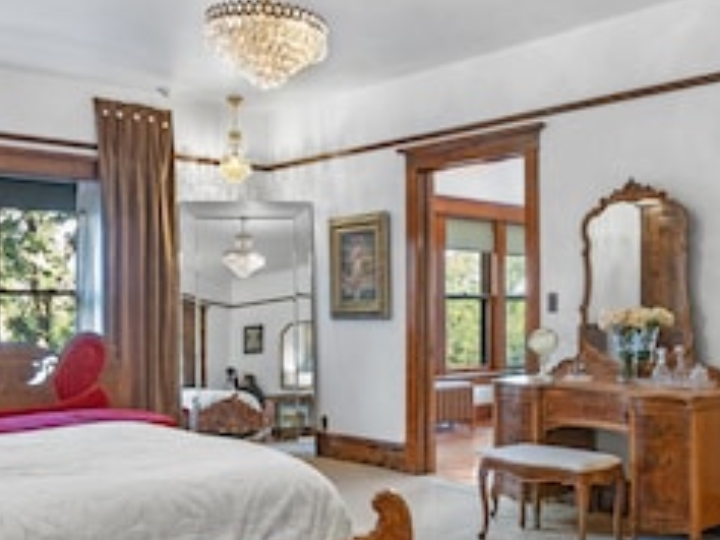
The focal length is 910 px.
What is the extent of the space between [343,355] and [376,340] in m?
0.40

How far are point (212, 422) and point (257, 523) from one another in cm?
403

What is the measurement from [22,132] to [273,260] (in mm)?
2116

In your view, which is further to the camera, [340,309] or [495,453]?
[340,309]

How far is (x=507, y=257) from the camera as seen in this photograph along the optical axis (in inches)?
383

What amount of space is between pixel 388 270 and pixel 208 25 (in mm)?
3255

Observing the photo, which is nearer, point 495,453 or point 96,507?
point 96,507

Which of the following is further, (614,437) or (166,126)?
(166,126)

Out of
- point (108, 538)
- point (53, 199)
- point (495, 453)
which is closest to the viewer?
point (108, 538)

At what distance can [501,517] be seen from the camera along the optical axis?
5.13 meters

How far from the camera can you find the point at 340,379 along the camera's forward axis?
712 cm

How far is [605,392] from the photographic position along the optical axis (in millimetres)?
4759

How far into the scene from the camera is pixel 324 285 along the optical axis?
286 inches

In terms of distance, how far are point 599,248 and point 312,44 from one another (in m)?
2.39

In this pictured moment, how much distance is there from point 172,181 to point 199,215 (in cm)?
38

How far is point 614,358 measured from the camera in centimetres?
513

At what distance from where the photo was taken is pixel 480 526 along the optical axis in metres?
4.93

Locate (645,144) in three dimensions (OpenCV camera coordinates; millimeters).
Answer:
(1617, -702, 5150)

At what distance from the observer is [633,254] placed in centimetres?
515

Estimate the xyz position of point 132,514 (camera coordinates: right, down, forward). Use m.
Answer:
(-0.64, 0.69, 2.53)

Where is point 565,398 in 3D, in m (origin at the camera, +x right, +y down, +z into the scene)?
(1.14, 0.72, 4.99)

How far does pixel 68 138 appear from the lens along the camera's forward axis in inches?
254

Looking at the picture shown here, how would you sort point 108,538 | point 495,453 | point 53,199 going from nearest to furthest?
point 108,538 < point 495,453 < point 53,199
